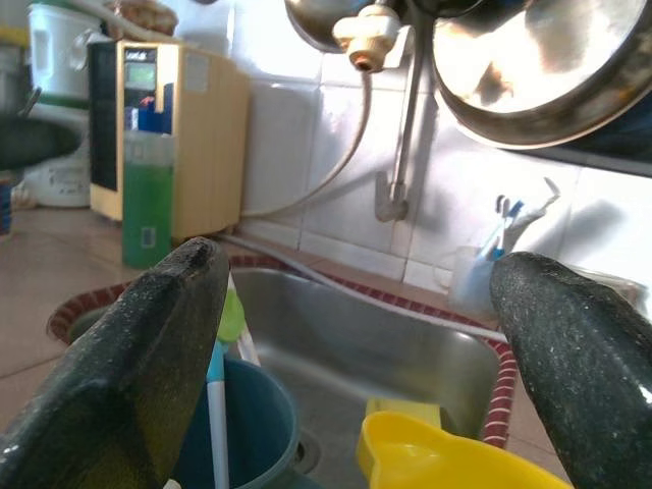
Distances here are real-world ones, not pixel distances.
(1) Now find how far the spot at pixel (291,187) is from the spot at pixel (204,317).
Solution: 62.6 cm
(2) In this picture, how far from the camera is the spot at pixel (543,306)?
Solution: 7.8 cm
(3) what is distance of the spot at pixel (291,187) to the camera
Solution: 69.8 cm
